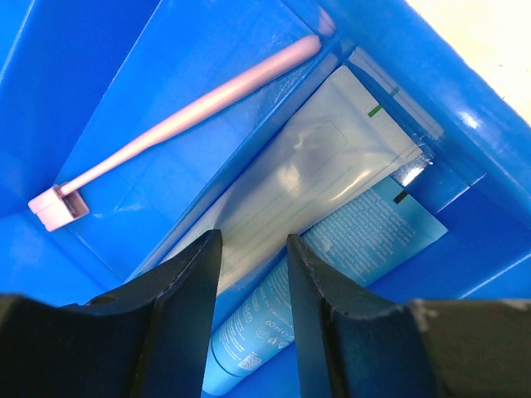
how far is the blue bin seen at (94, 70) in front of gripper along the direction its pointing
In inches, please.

around 2.8 inches

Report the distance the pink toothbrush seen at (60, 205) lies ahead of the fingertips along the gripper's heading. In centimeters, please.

around 3.2 centimeters

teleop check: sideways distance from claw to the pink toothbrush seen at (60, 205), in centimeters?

11.1 centimeters to the left

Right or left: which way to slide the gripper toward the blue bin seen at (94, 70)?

left

